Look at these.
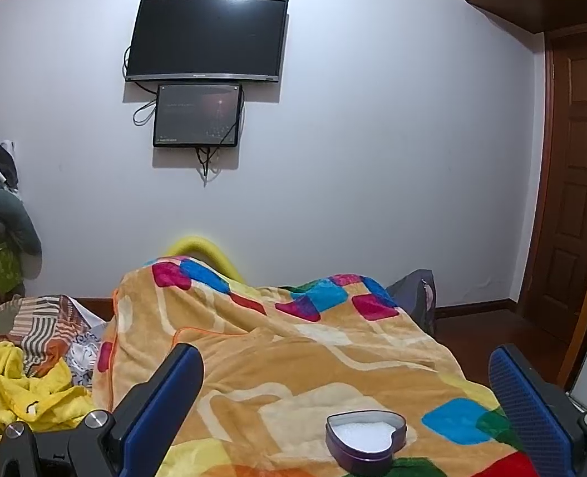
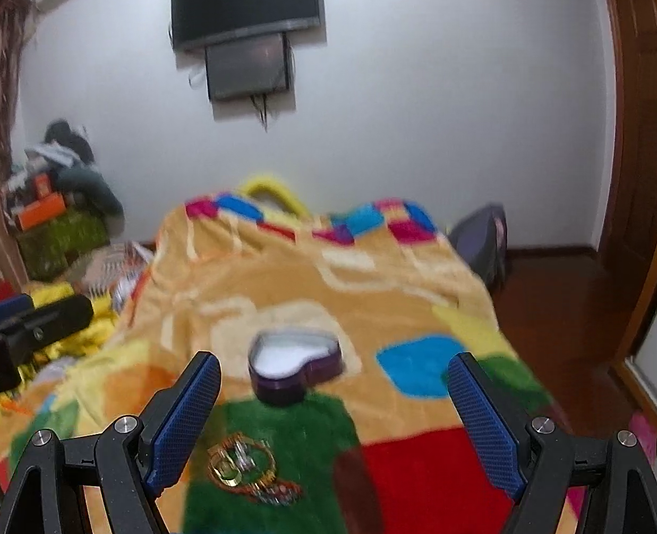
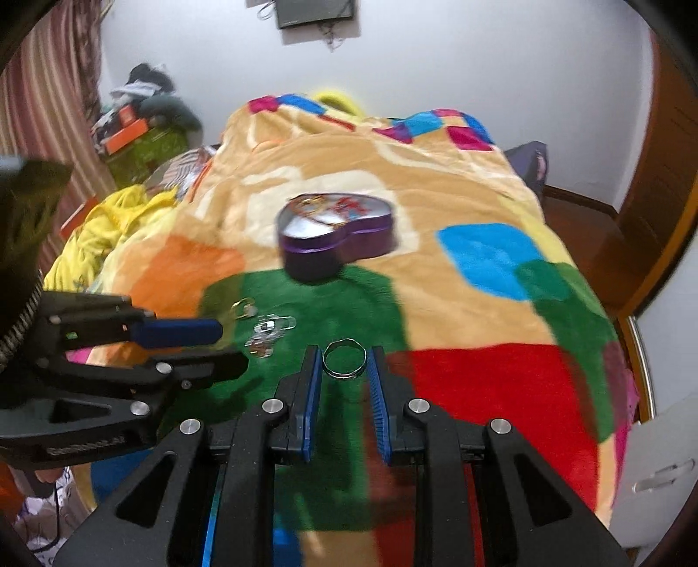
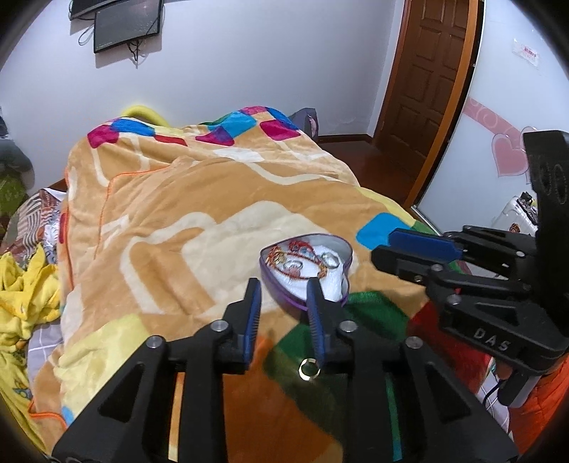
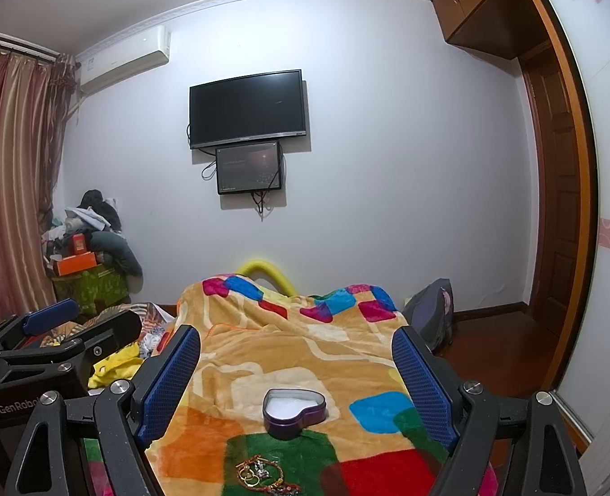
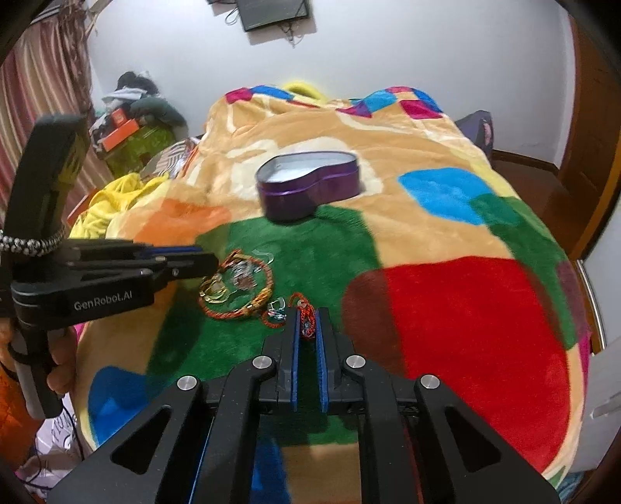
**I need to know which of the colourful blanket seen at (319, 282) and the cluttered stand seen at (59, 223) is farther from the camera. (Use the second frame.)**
cluttered stand

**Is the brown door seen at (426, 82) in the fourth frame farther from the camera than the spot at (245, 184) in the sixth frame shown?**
Yes

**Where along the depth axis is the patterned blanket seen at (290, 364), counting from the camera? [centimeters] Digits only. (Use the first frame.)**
52

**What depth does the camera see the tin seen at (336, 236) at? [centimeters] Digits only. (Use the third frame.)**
19

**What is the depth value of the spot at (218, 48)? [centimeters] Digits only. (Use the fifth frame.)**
150

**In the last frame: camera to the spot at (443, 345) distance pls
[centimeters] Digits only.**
10

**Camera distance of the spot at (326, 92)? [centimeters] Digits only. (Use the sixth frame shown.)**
123

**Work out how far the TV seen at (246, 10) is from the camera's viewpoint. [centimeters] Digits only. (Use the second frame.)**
115

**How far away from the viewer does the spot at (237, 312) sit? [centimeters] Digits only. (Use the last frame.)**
14

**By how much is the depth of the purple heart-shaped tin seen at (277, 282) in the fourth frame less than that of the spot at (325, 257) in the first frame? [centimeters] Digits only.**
157

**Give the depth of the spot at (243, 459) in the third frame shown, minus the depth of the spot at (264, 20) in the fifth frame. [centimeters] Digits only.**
-139

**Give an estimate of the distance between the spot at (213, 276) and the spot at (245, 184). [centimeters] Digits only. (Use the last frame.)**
15

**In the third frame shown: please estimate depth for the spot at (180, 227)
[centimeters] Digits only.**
24

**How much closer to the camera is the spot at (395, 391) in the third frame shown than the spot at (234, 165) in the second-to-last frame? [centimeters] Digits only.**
148

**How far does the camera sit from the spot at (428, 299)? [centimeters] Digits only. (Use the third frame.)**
17

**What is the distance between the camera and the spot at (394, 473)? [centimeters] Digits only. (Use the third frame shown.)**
11

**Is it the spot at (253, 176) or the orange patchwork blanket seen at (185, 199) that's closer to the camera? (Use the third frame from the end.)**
orange patchwork blanket seen at (185, 199)

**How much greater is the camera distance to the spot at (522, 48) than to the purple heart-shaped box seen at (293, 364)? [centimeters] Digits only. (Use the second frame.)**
89

